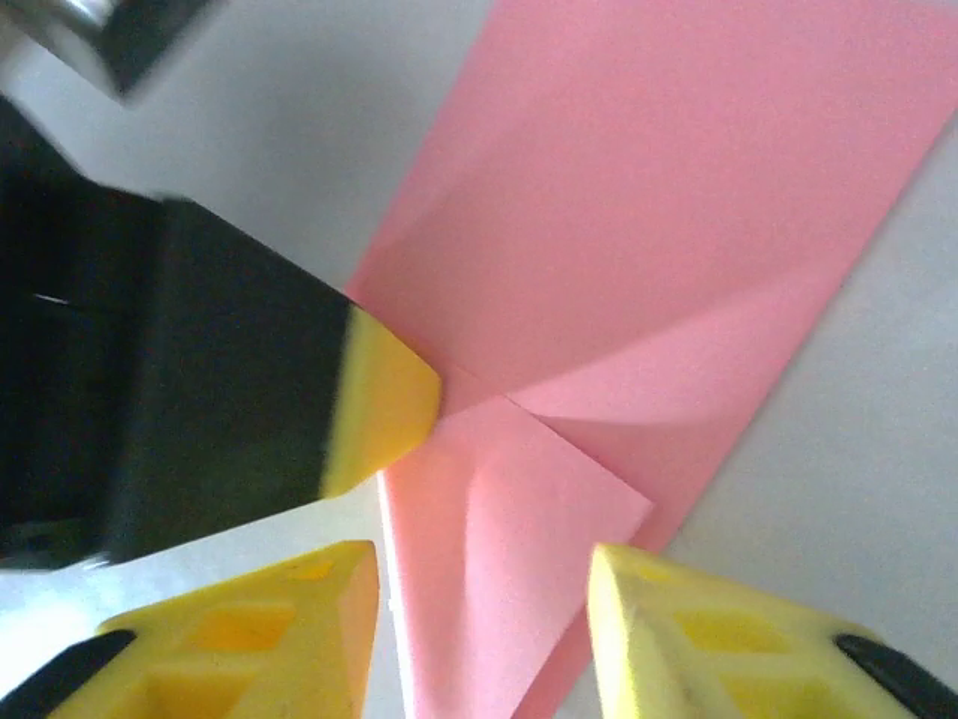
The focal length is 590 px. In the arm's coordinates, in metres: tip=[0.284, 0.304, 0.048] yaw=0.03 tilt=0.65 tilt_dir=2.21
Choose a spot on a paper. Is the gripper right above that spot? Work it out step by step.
Paper: pixel (496, 556)
Spot straight below the gripper: (554, 520)
Gap right in the image ≈ -0.014 m
Gap up in the image ≈ -0.010 m
Image right, in the arm's axes = (cos(yaw), sin(yaw)) = (cos(0.03), sin(0.03)) = (1.000, 0.030)
Image up, in the arm's axes = (-sin(yaw), cos(yaw)) = (-0.030, 1.000)
Move = gap right × image right + gap up × image up = -0.014 × (1.000, 0.030) + (-0.010) × (-0.030, 1.000) = (-0.014, -0.010) m
Target = tip + move = (0.284, 0.304) + (-0.014, -0.010) = (0.270, 0.294) m
Distance to move = √((-0.014)² + (-0.010)²) = 0.017 m
Lined up (within 0.02 m)? 0.017 < 0.02, so yes
